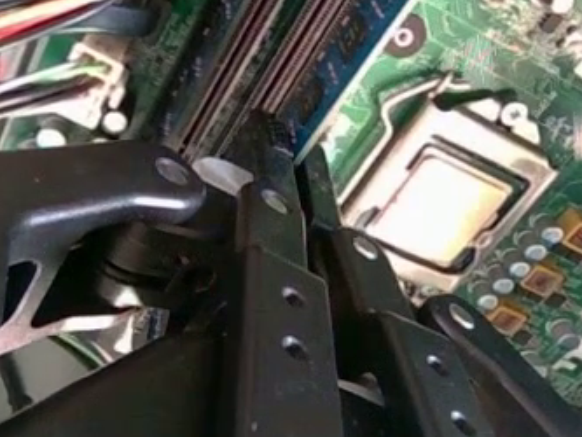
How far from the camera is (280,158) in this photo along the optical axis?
147 millimetres

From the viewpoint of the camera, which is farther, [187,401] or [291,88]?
[291,88]

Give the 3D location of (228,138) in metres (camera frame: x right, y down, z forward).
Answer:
(-0.017, -0.021, 0.184)

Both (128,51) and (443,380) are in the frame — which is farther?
(128,51)

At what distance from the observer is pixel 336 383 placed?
0.281 ft

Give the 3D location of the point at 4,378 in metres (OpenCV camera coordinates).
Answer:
(-0.108, 0.061, 0.253)

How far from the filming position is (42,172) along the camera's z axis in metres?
0.096

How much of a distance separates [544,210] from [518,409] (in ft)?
0.376

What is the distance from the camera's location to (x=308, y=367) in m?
0.086

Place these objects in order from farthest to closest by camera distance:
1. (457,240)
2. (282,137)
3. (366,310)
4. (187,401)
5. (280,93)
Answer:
(457,240)
(280,93)
(282,137)
(366,310)
(187,401)

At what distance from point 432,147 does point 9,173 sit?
5.08 inches

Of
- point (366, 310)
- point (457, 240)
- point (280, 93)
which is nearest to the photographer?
point (366, 310)

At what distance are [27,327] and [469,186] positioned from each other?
137 millimetres

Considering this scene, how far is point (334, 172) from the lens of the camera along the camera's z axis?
201 mm

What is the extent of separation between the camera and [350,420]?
0.091 metres

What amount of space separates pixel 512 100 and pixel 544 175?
25mm

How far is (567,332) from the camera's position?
237 millimetres

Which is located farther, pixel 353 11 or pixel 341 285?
pixel 353 11

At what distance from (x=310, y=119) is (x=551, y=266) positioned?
4.05 inches

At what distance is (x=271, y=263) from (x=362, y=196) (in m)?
0.102

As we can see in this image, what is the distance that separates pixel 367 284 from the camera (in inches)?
4.69

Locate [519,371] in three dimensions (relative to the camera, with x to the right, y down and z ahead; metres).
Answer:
(0.038, 0.025, 0.119)

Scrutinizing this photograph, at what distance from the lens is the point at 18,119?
18.2 cm
